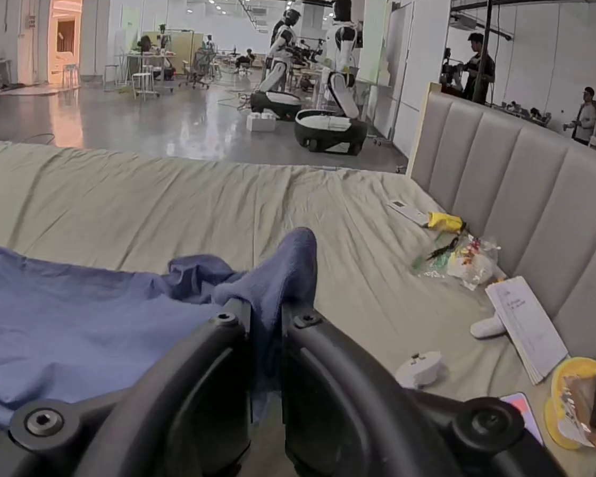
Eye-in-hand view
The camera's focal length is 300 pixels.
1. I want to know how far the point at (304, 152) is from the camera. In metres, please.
approx. 2.803 metres
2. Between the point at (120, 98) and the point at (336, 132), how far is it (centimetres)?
approx. 401.0 centimetres
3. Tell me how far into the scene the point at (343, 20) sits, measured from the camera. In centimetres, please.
approx. 231.4 centimetres
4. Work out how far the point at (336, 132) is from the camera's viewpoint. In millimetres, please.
approx. 2690 millimetres
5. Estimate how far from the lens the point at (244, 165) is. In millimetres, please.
approx. 1022 millimetres
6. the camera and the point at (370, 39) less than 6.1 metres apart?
yep
